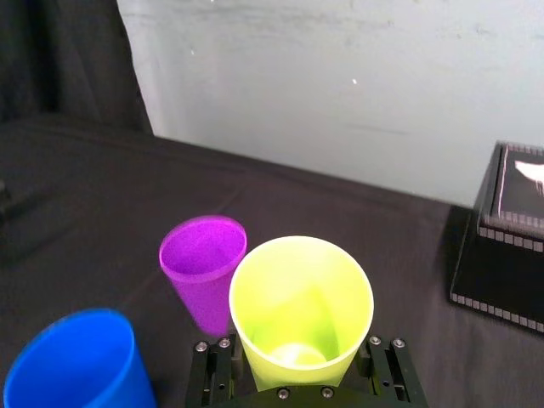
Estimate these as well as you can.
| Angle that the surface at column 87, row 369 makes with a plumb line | 8° |
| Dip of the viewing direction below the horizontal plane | 37° |
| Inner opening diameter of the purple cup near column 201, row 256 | 6 cm |
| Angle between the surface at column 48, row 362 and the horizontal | 85° |
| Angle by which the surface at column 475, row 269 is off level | 89° |
